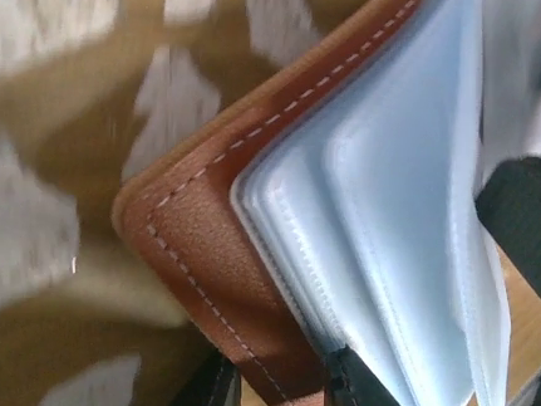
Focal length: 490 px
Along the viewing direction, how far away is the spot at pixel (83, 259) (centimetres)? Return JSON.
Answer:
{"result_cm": 6.8}
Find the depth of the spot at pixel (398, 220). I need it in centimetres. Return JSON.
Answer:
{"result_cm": 9.8}
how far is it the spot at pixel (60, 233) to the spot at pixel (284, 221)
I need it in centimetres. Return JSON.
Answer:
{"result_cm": 3.3}
